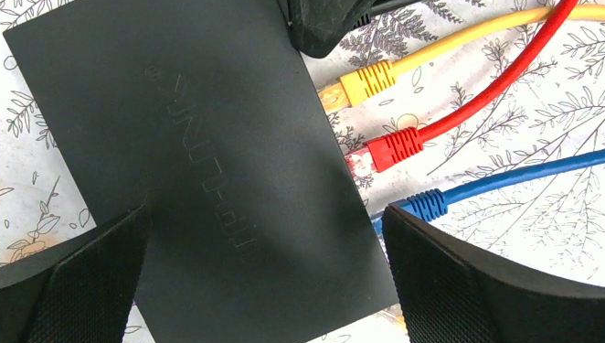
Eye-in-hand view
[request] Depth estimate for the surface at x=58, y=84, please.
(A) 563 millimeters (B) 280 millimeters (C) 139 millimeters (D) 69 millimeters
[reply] (C)
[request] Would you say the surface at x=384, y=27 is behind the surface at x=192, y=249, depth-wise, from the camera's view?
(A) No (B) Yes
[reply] (B)
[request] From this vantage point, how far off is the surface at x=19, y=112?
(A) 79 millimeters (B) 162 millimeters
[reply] (B)
